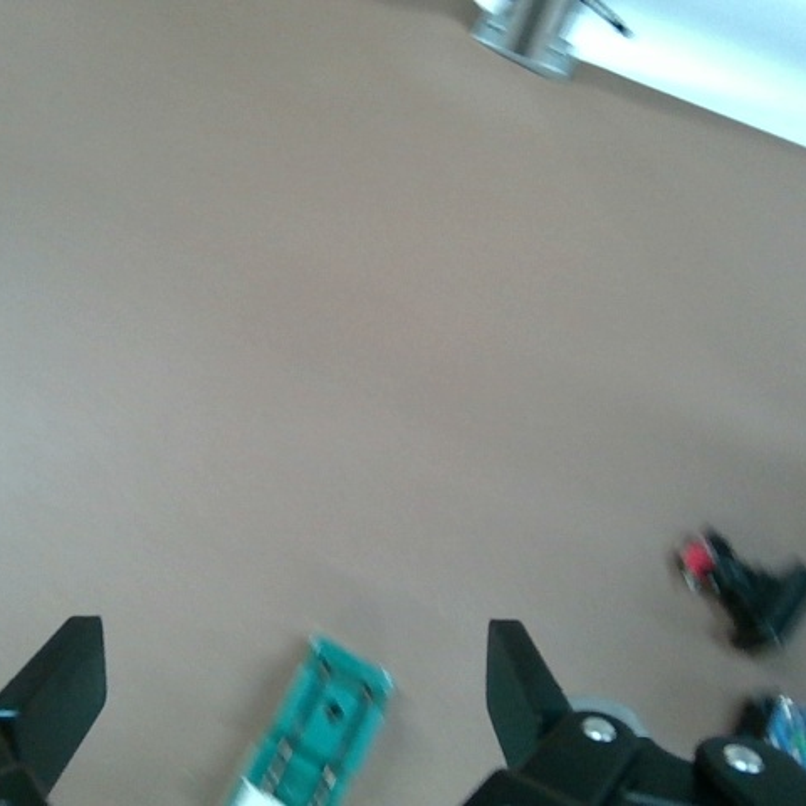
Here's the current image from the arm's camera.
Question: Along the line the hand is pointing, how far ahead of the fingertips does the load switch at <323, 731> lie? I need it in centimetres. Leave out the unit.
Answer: 11

